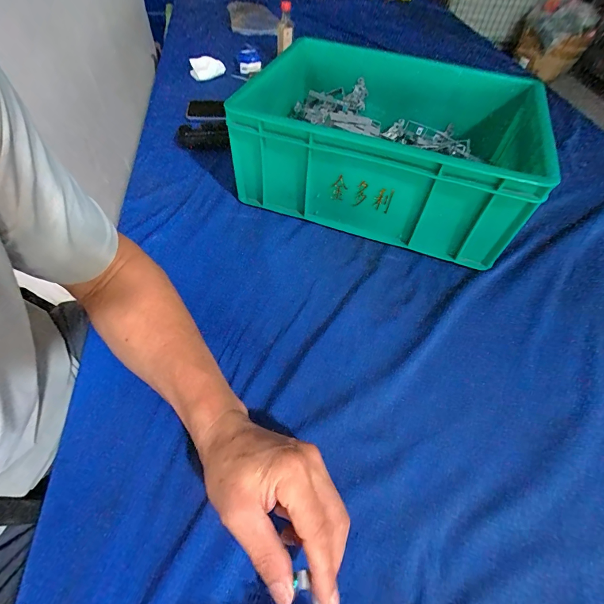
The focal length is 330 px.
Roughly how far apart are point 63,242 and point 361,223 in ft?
1.188

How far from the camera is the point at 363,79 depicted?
21.93 inches

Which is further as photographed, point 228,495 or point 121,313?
point 121,313

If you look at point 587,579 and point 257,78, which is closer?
point 587,579

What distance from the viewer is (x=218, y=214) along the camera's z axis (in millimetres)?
549

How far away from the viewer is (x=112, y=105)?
105.5cm

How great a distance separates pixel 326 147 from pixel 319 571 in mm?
411

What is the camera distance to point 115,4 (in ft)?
3.226

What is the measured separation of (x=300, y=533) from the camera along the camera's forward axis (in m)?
0.219

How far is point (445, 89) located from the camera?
1.833 ft

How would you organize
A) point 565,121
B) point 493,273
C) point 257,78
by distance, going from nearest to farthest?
point 493,273, point 565,121, point 257,78

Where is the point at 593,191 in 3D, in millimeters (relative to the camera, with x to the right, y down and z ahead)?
(508, -193, 582)

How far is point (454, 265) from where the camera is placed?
47.0 cm

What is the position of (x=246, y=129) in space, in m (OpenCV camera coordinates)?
(-0.070, -0.216, 0.418)

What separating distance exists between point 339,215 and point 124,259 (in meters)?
0.293

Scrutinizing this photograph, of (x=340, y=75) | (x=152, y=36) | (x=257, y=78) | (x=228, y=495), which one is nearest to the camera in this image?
(x=228, y=495)

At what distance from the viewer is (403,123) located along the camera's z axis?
0.598 m

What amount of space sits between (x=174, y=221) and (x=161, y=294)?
25.2 centimetres

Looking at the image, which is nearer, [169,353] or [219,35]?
[169,353]

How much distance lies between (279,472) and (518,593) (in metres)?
0.220

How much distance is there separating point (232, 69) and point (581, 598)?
41.40 inches

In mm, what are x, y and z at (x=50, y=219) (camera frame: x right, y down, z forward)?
(-185, -61, 245)

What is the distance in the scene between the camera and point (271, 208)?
1.696 ft
